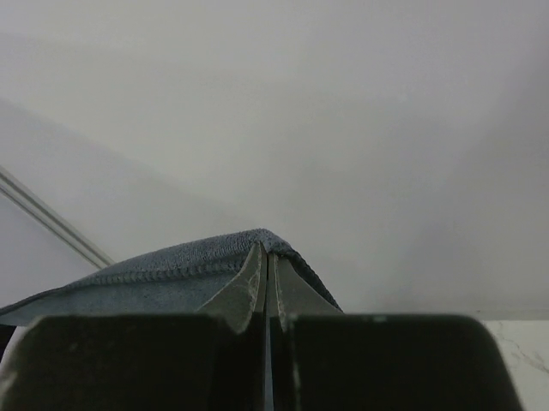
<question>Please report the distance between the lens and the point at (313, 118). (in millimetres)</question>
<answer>426</answer>
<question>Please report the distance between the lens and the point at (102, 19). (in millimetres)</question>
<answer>413</answer>
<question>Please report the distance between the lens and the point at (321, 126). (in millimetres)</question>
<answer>431</answer>
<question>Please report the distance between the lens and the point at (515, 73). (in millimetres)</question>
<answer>332</answer>
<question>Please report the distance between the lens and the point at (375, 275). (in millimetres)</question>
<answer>609</answer>
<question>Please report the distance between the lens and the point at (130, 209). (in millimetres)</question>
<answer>669</answer>
